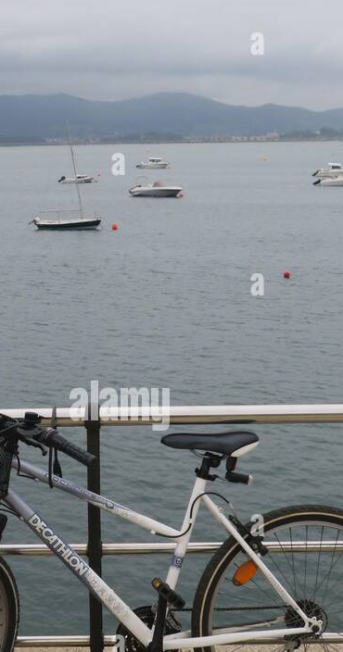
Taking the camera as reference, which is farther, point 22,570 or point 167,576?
point 22,570

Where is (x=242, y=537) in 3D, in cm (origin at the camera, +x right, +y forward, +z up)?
(24, 326, -72)

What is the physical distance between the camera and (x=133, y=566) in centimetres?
1572

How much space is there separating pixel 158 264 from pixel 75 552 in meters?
54.8

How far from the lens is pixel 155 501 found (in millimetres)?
17477

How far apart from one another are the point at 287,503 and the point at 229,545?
1322 centimetres

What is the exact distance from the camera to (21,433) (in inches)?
122

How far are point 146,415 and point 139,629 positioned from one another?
0.75 meters

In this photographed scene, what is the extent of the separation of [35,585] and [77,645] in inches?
431

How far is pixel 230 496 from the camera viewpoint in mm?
16154

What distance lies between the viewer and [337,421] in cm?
361

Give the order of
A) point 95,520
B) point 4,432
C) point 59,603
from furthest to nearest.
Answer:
point 59,603
point 95,520
point 4,432

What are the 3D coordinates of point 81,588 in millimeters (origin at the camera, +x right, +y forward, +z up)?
(-1392, 14556, -4060)

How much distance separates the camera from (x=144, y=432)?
2210cm

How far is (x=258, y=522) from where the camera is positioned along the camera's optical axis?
3.25m

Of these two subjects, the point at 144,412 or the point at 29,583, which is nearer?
the point at 144,412

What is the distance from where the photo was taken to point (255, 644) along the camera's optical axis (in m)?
3.42

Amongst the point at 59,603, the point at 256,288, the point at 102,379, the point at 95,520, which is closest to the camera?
the point at 95,520

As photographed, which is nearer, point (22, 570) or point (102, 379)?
point (22, 570)

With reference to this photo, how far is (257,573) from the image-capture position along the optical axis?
129 inches

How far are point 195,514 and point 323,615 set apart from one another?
60 centimetres

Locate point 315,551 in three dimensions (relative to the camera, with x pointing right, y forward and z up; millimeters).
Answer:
(543, 3583, -846)

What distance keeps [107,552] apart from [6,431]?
0.99 metres
